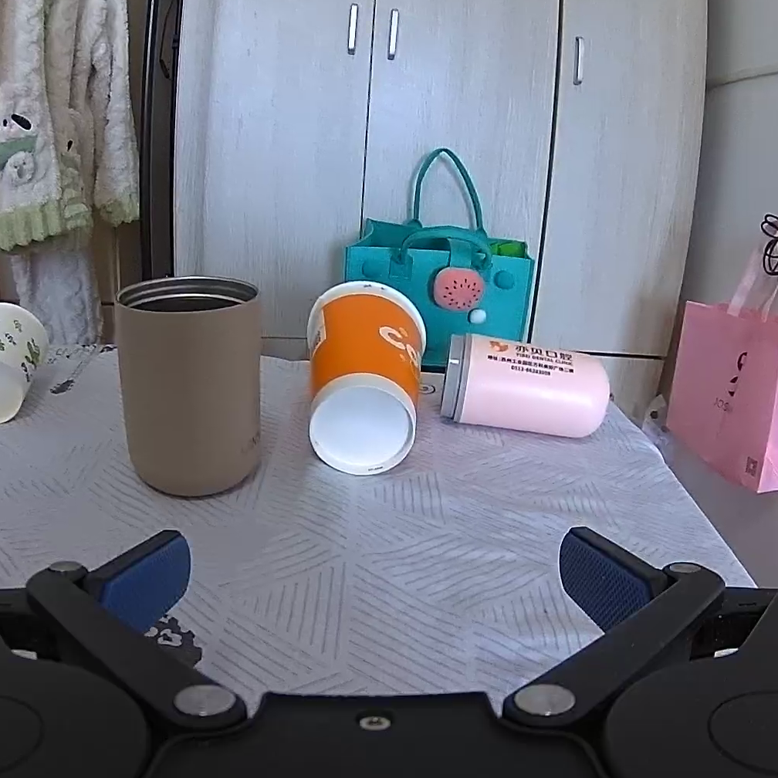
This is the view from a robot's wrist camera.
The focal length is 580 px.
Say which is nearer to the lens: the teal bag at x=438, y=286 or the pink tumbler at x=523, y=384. the pink tumbler
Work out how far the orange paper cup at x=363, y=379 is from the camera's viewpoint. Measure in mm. around 302 mm
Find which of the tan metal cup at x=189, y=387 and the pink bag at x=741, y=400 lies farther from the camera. the pink bag
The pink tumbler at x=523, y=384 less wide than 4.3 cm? nope
